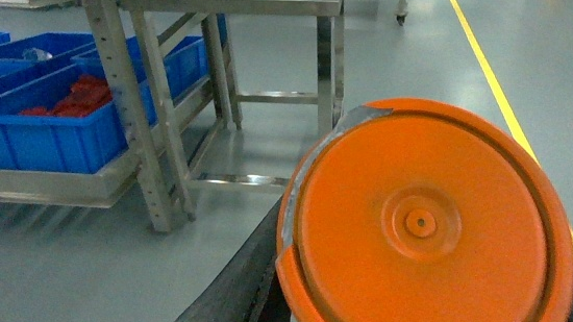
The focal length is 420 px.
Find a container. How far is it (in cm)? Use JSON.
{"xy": [424, 227], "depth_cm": 6.6}
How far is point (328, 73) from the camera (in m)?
1.114
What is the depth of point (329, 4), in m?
1.012
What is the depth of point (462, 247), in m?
0.066
